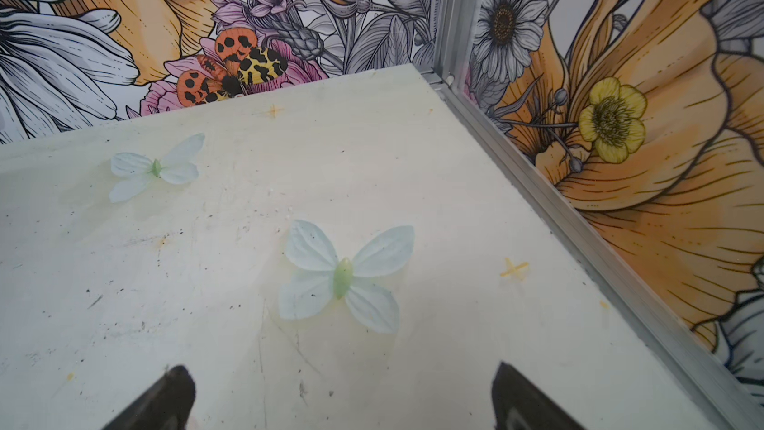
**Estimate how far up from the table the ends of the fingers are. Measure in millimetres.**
97 mm

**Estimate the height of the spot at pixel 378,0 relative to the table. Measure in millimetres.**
72 mm

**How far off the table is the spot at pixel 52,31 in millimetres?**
99 mm

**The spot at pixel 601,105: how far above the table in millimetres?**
44 mm

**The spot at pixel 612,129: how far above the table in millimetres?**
34 mm

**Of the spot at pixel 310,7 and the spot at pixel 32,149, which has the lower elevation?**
the spot at pixel 32,149

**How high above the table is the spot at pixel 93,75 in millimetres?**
49 mm

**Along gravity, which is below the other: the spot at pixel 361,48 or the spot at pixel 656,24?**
the spot at pixel 361,48

